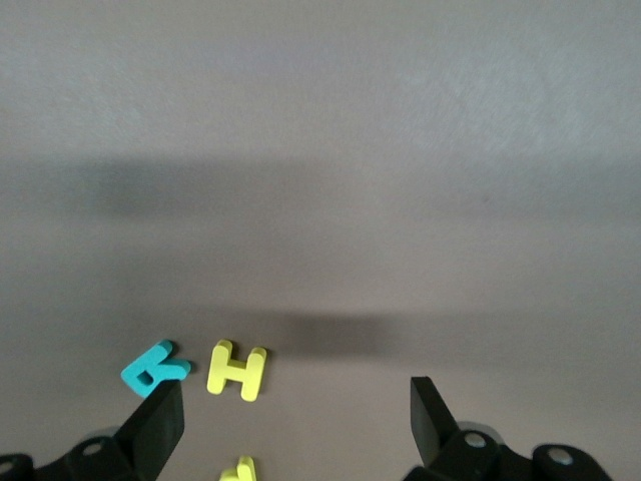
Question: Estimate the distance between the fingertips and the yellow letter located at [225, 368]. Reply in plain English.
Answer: Measured at the fingertips, my distance to the yellow letter located at [225, 368] is 0.074 m.

